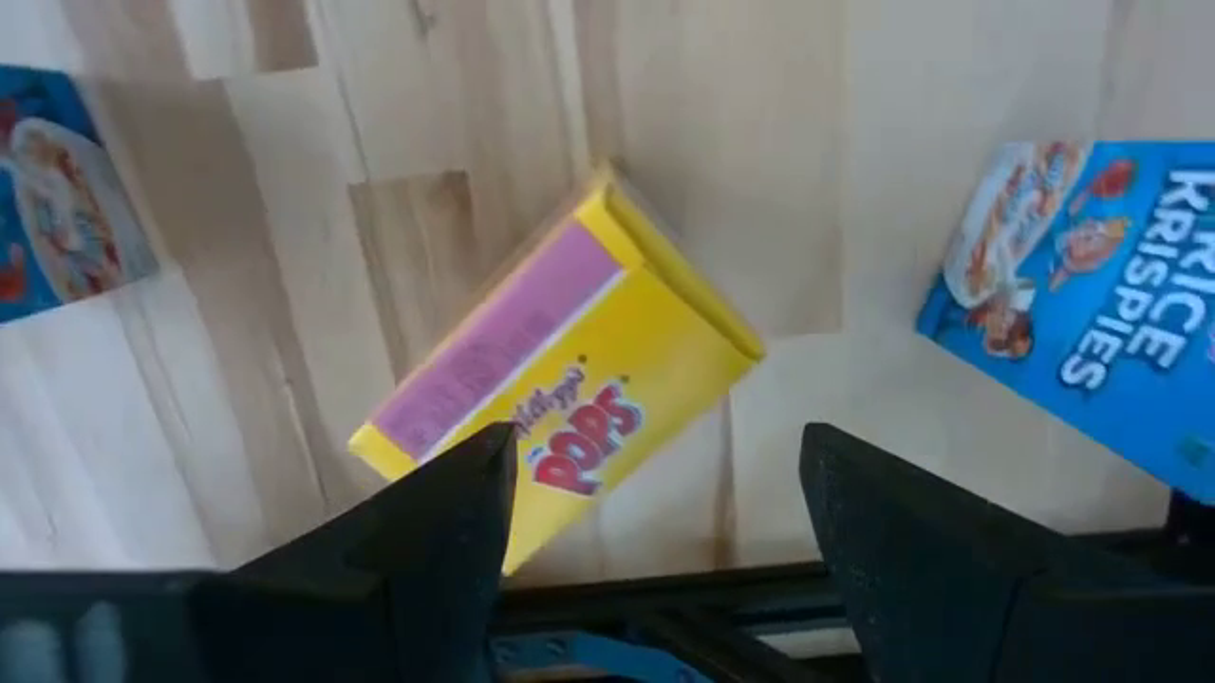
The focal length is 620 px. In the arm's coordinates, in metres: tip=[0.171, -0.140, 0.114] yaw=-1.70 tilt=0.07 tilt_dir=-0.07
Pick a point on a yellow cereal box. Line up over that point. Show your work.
Yellow cereal box: at (600, 350)
Spot straight below the gripper: (665, 433)
Offset right in the picture ≈ -0.012 m
Offset up in the picture ≈ 0.017 m
Picture right, in the arm's axes = (cos(yaw), sin(yaw)) = (cos(-1.70), sin(-1.70)) = (-0.129, -0.992)
Picture up, in the arm's axes = (-sin(yaw), cos(yaw)) = (0.992, -0.129)
Move = offset right × picture right + offset up × picture up = -0.012 × (-0.129, -0.992) + 0.017 × (0.992, -0.129) = (0.018, 0.010) m
Target = tip + move = (0.171, -0.140) + (0.018, 0.010) = (0.189, -0.130) m
Length of the move = √(0.018² + 0.010²) = 0.021 m
Lined up already (within 0.02 m)? 0.021 ≥ 0.02, so no
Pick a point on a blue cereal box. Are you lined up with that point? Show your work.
Blue cereal box: at (1069, 304)
Spot straight below the gripper: (665, 433)
Offset right in the picture ≈ 0.115 m
Offset up in the picture ≈ 0.014 m
Picture right, in the arm's axes = (cos(yaw), sin(yaw)) = (cos(-1.70), sin(-1.70)) = (-0.129, -0.992)
Picture up, in the arm's axes = (-sin(yaw), cos(yaw)) = (0.992, -0.129)
Move = offset right × picture right + offset up × picture up = 0.115 × (-0.129, -0.992) + 0.014 × (0.992, -0.129) = (-0.001, -0.116) m
Target = tip + move = (0.171, -0.140) + (-0.001, -0.116) = (0.170, -0.256) m
Length of the move = √((-0.001)² + (-0.116)²) = 0.116 m
Lined up (within 0.02 m)? 0.116 ≥ 0.02, so no
